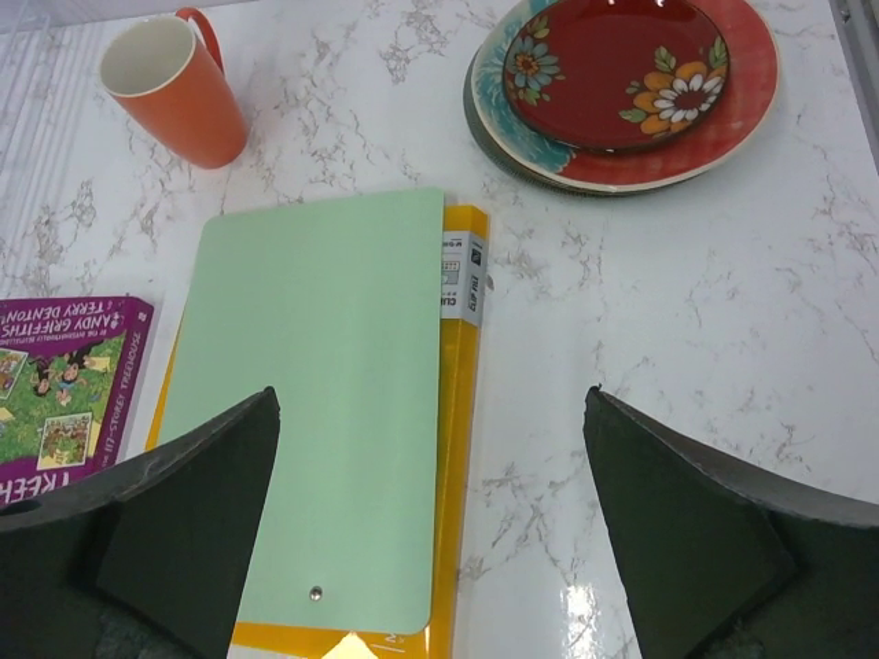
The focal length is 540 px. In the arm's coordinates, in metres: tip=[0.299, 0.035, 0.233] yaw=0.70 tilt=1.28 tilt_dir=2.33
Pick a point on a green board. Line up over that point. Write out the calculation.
Green board: pixel (312, 305)
Where the gripper would land: (493, 495)
Gap right in the picture ~ -0.128 m
Gap up in the picture ~ 0.139 m
Picture right, in the arm's axes = (cos(yaw), sin(yaw)) = (cos(0.70), sin(0.70)) = (0.765, 0.644)
Picture up, in the arm's axes = (-sin(yaw), cos(yaw)) = (-0.644, 0.765)
Move = gap right * picture right + gap up * picture up = -0.128 * (0.765, 0.644) + 0.139 * (-0.644, 0.765) = (-0.187, 0.024) m
Target = tip + move = (0.299, 0.035) + (-0.187, 0.024) = (0.112, 0.059) m
Distance to move = sqrt((-0.187)**2 + 0.024**2) = 0.189 m
Lined up before the move (within 0.02 m)? 0.189 >= 0.02, so no
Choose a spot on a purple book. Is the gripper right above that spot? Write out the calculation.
Purple book: pixel (72, 350)
Where the gripper would land: (493, 495)
Gap right in the picture ~ -0.320 m
Gap up in the picture ~ 0.111 m
Picture right, in the arm's axes = (cos(yaw), sin(yaw)) = (cos(0.70), sin(0.70)) = (0.765, 0.644)
Picture up, in the arm's axes = (-sin(yaw), cos(yaw)) = (-0.644, 0.765)
Move = gap right * picture right + gap up * picture up = -0.320 * (0.765, 0.644) + 0.111 * (-0.644, 0.765) = (-0.316, -0.121) m
Target = tip + move = (0.299, 0.035) + (-0.316, -0.121) = (-0.017, -0.086) m
Distance to move = sqrt((-0.316)**2 + (-0.121)**2) = 0.338 m
Lined up (within 0.02 m)? 0.338 >= 0.02, so no
